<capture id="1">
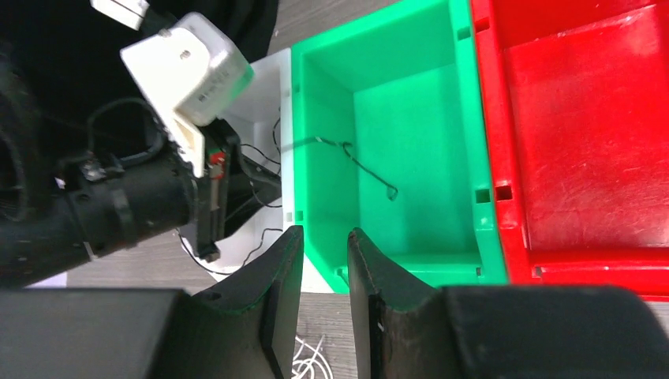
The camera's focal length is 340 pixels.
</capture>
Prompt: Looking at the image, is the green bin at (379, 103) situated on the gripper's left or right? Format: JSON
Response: {"estimate": "right"}

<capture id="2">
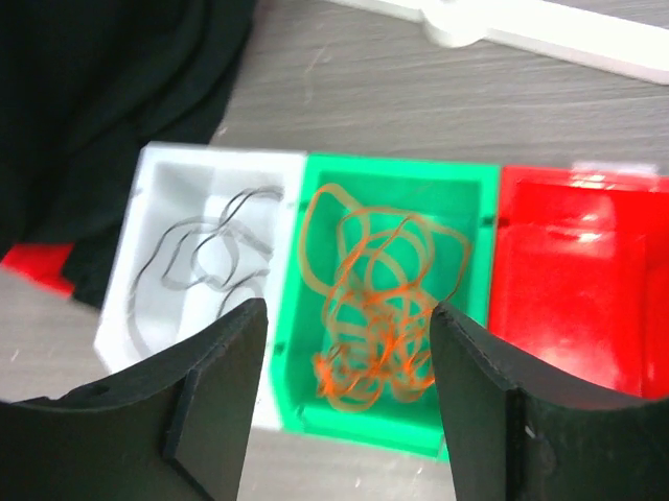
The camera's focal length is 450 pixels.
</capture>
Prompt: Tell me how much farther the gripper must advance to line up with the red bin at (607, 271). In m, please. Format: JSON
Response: {"estimate_m": 0.111}

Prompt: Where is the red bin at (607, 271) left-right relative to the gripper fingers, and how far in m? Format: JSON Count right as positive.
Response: {"right_m": 0.180}

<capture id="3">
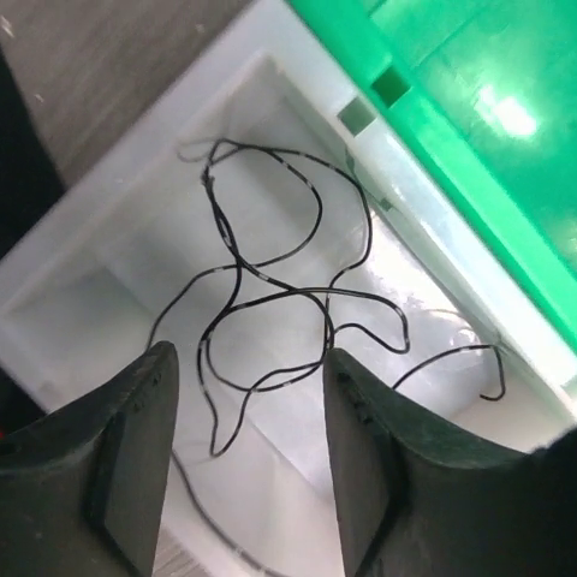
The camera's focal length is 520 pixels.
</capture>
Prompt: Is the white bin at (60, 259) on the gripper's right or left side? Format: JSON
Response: {"estimate": "left"}

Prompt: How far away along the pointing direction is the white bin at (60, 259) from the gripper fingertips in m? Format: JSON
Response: {"estimate_m": 0.013}

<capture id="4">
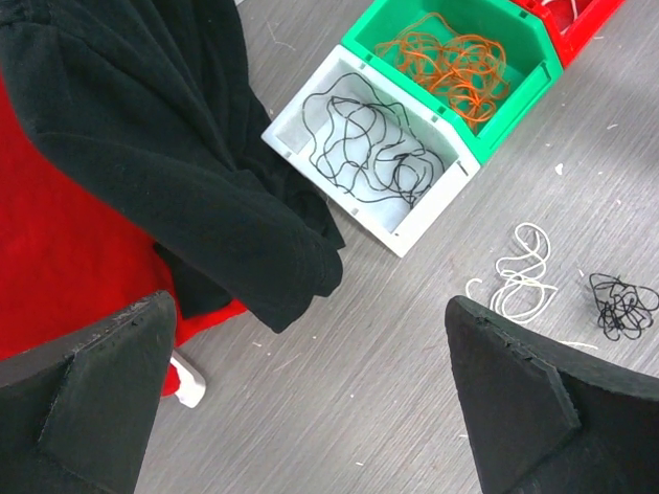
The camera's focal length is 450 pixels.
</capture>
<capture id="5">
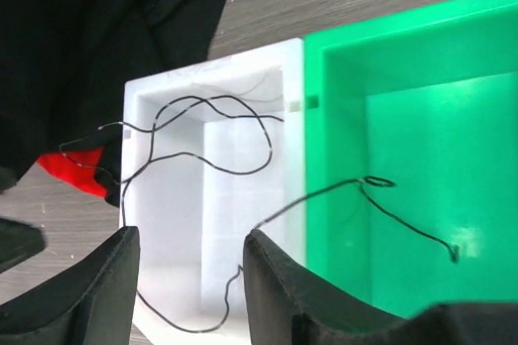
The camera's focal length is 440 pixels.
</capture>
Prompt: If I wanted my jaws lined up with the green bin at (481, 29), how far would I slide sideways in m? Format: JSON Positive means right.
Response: {"right_m": 0.123}

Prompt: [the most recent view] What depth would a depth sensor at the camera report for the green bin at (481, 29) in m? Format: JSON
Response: {"estimate_m": 0.183}

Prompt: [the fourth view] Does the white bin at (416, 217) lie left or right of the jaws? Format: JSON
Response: {"estimate": "right"}

